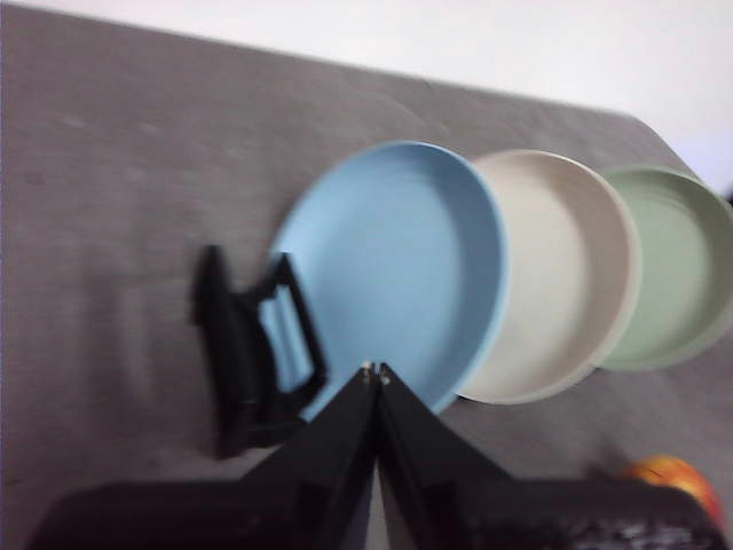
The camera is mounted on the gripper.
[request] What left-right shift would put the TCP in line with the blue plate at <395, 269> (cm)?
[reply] right 1.5 cm
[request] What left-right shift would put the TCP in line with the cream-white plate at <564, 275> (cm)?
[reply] right 14.5 cm
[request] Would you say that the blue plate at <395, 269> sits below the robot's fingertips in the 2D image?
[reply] no
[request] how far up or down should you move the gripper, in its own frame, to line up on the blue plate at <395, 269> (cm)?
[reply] down 5.4 cm
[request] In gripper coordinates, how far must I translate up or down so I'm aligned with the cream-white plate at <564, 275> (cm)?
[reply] down 6.8 cm
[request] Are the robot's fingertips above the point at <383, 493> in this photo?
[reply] yes
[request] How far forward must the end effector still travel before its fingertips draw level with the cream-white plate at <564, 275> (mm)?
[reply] about 260 mm
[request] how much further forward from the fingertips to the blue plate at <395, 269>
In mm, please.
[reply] about 232 mm
